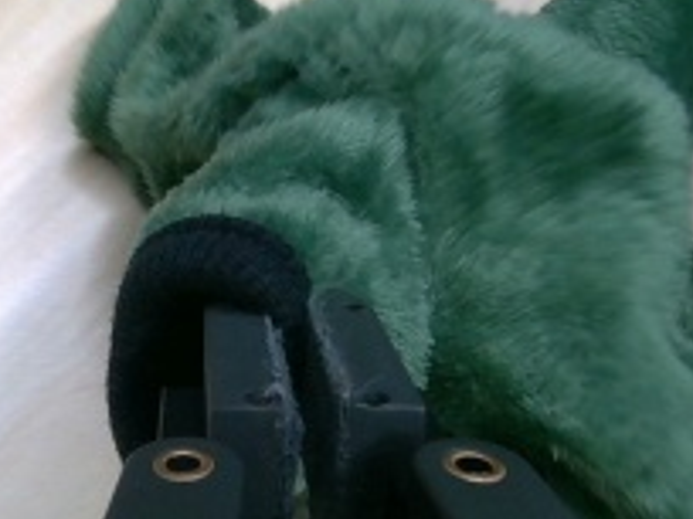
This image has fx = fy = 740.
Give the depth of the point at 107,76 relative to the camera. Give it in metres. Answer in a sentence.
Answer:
The point at 107,76 appears at a camera distance of 0.200 m.
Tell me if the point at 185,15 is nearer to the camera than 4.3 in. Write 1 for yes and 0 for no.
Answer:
0
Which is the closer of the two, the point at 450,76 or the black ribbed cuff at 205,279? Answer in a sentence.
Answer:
Of the point at 450,76 and the black ribbed cuff at 205,279, nearest the camera position is the black ribbed cuff at 205,279.
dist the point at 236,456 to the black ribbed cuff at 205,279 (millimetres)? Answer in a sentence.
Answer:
The real-world distance between the point at 236,456 and the black ribbed cuff at 205,279 is approximately 29 mm.
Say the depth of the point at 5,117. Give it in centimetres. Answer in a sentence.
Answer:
The range from the camera to the point at 5,117 is 20.2 cm.
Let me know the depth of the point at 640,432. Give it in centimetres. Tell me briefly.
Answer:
The point at 640,432 sits 13.0 cm from the camera.
